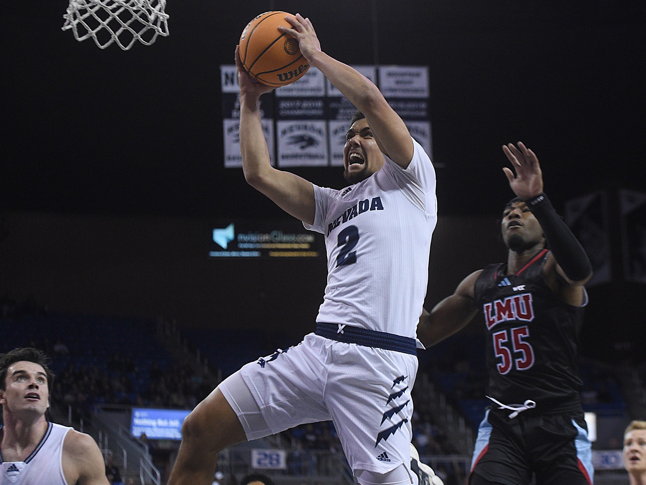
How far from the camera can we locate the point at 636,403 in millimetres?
20752

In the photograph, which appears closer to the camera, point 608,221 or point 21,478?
point 21,478

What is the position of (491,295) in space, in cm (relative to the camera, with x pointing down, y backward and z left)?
(29, -438, -92)

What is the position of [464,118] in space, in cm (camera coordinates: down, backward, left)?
(-303, -1968, -346)

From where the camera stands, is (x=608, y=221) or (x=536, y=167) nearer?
(x=536, y=167)

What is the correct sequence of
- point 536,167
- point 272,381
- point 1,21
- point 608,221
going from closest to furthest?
point 272,381 → point 536,167 → point 1,21 → point 608,221

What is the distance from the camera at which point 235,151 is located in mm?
13331

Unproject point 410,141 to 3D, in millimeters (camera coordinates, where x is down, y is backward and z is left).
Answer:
(-433, -3455, -375)

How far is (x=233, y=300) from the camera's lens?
23173 millimetres

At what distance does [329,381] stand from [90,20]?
13406mm

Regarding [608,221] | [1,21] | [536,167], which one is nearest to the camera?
[536,167]

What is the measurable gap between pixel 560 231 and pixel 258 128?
150 cm

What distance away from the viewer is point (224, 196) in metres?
21.6

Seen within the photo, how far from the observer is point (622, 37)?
1902 centimetres

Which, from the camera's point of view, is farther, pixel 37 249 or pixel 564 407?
pixel 37 249

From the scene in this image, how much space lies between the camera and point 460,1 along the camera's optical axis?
1816 cm

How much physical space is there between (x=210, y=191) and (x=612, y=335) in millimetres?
11321

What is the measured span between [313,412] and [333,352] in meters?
0.31

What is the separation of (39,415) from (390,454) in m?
1.85

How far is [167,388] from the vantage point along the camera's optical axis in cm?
1905

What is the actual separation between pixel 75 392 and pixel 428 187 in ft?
47.7

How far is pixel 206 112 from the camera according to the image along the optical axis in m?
19.3

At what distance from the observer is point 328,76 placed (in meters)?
3.48
